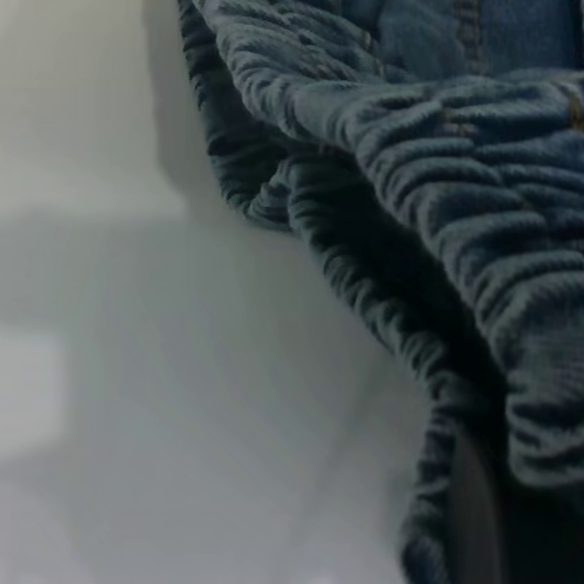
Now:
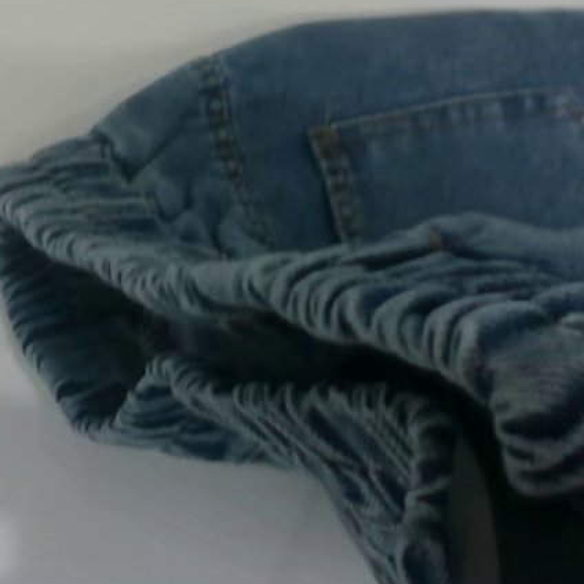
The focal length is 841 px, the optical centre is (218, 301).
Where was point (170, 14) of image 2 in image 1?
out of view
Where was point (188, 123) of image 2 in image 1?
out of view
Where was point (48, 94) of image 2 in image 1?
out of view
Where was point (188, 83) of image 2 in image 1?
out of view
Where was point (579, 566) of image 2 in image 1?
on the gripper
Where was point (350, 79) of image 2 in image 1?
out of view
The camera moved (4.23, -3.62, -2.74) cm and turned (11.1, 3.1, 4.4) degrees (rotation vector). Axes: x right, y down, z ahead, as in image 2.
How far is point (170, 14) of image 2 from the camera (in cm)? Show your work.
Match in image 1: out of view, so can't triangulate
Depth: about 32.0 cm
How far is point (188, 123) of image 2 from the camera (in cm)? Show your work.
Match in image 1: out of view, so can't triangulate
Depth: about 30.0 cm
